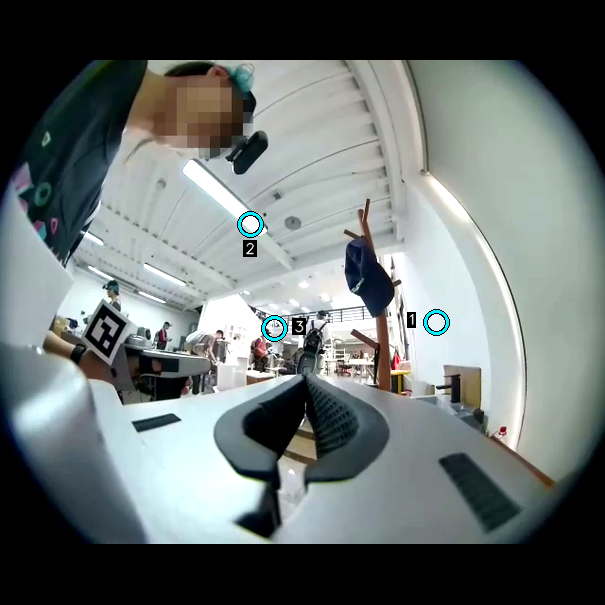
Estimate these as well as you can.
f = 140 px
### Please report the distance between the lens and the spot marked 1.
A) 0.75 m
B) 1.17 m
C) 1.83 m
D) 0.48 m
B)

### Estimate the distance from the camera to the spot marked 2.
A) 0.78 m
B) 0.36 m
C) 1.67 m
C)

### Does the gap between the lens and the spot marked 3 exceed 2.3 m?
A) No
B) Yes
B)

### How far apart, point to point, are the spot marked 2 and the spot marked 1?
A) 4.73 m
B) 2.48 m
B)

